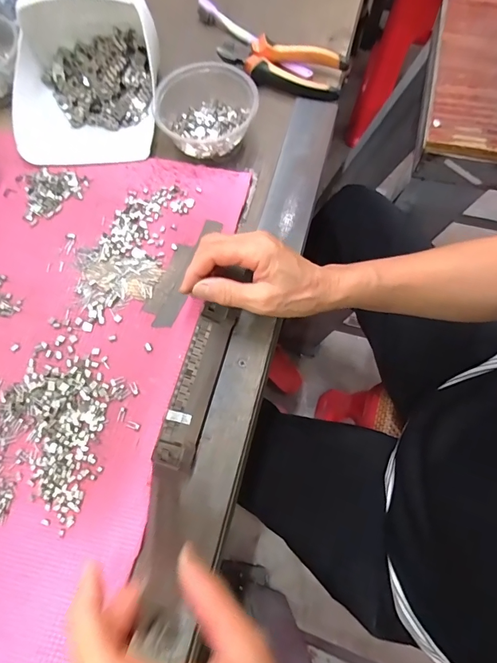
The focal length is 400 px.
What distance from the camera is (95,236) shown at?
40.5 centimetres

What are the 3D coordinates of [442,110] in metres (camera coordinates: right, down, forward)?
(0.243, -0.277, 0.498)

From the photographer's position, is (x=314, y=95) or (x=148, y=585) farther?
(x=314, y=95)

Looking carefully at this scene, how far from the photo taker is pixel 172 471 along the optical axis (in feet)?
1.007

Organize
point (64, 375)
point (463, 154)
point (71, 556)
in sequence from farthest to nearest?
point (463, 154), point (64, 375), point (71, 556)

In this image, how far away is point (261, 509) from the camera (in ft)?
1.826

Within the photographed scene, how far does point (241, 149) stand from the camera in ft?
1.471

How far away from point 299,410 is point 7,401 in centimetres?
78.0

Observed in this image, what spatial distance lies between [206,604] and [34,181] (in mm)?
426

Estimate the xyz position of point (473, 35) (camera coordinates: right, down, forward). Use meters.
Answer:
(0.306, -0.403, 0.540)

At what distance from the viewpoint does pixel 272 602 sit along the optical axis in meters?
0.836

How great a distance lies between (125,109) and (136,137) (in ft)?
0.116

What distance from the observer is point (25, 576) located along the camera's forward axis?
1.011ft

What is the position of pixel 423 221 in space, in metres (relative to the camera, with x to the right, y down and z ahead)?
(0.256, -0.162, 0.582)

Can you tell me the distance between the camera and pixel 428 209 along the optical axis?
0.578 m

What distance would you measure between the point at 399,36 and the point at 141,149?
4.403 ft

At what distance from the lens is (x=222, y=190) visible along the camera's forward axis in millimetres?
418

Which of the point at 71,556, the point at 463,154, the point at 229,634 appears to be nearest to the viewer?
the point at 229,634

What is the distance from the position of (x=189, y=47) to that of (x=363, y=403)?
23.62 inches

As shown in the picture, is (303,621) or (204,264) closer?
(204,264)

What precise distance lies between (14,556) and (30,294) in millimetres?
228

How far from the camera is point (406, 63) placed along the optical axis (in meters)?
1.257
